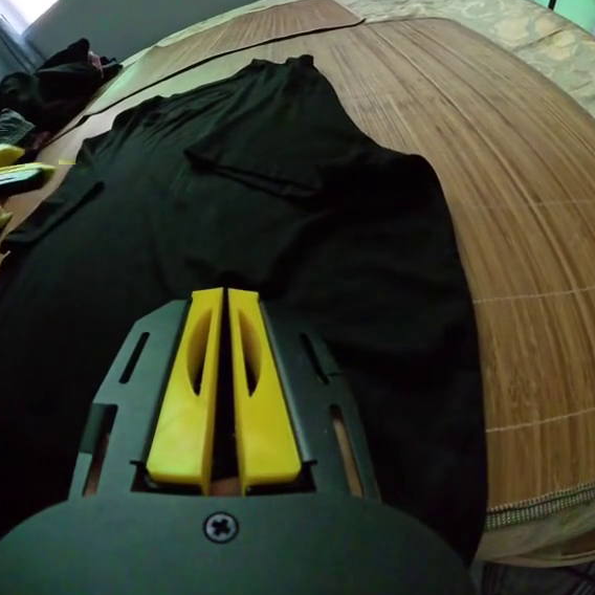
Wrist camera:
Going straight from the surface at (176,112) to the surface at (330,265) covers 40.7 centimeters.
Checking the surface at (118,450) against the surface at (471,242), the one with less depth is the surface at (118,450).
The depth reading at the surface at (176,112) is 39.1 centimeters.
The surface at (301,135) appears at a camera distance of 26.4 centimeters.
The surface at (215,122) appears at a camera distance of 33.3 centimeters.
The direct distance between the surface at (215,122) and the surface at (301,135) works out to 14.8 centimeters.
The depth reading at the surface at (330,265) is 18.3 centimeters.
